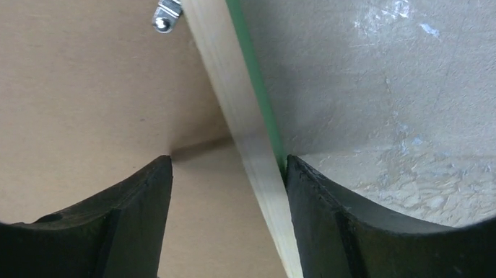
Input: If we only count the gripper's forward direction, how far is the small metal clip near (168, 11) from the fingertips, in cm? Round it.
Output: roughly 3 centimeters
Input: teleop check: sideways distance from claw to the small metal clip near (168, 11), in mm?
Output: 23 millimeters to the left
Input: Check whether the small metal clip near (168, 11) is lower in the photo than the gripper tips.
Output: no
